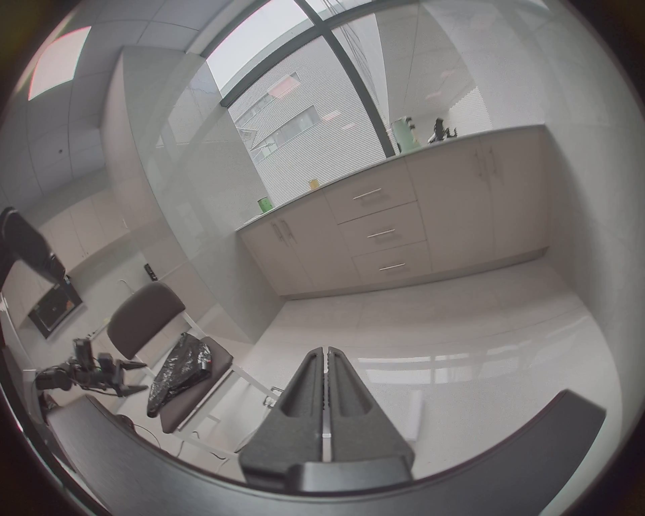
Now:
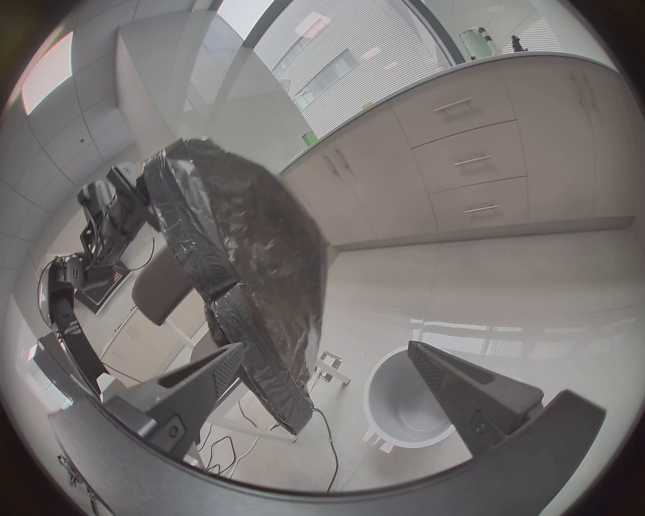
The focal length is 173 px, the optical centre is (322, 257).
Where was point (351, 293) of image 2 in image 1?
[294, 337]
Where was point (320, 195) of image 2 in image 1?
[269, 253]
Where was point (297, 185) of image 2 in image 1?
[250, 243]
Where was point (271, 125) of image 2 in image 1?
[233, 187]
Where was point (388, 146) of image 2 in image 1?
[321, 222]
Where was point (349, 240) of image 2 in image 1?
[293, 291]
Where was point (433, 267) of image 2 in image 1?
[359, 313]
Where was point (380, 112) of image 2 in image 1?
[316, 197]
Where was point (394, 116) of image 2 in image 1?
[326, 201]
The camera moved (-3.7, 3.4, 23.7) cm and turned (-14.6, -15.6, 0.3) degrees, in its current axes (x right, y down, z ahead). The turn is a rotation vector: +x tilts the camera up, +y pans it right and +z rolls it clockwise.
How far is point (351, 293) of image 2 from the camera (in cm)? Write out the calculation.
Same point in image 1: (294, 337)
Lens distortion: small
With the camera's turn undone = (294, 337) rotated by (14.6, 15.6, -0.3) degrees = (342, 288)
Disparity in x = 342 - 351 = -9 px, too small to triangulate
Depth ≈ 101.2 cm
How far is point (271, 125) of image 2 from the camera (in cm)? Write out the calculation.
Same point in image 1: (233, 187)
Lens distortion: too large to triangulate
Depth ≈ 103.9 cm
